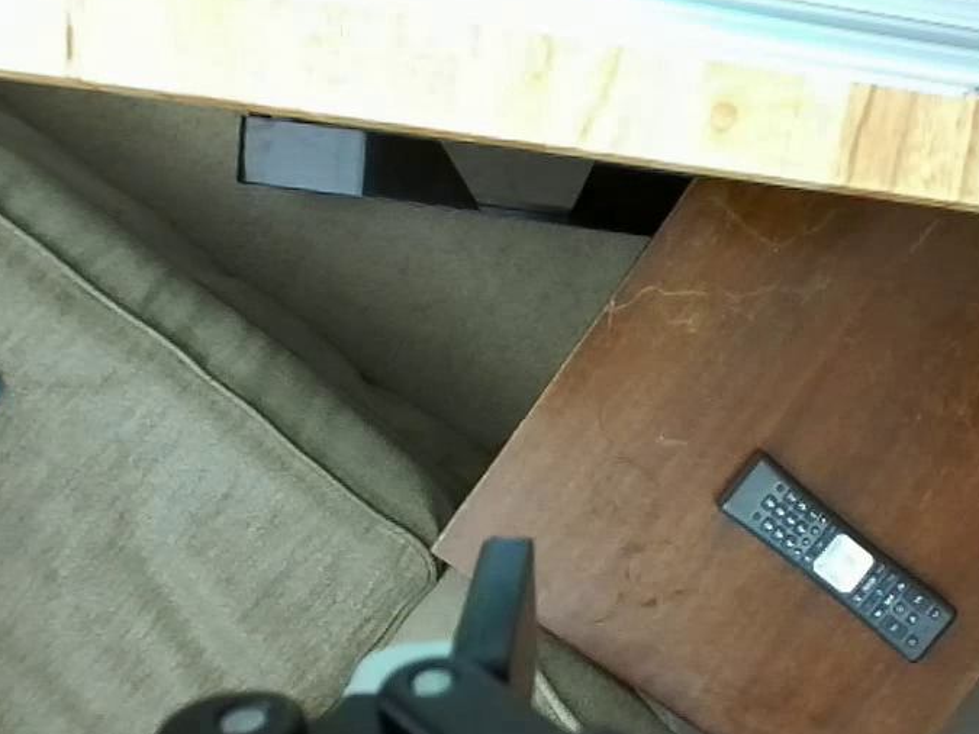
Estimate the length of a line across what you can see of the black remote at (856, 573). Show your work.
True size ≈ 18.7 cm
Opposite edges: (737, 477), (936, 638)
Size in pixels = sqrt((936 - 737)^2 + (638 - 477)^2) = 256 px
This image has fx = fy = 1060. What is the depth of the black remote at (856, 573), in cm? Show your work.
Distance from the camera = focal length * true size / size in pixels = 1060 * 18.7 / 256 = 77.4 cm
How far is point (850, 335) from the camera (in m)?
0.748
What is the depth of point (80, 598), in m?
0.857
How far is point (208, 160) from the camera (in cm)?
117.8
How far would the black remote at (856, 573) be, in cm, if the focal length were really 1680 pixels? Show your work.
Distance from the camera = focal length * true size / size in pixels = 1680 * 18.7 / 256 = 122.7 cm
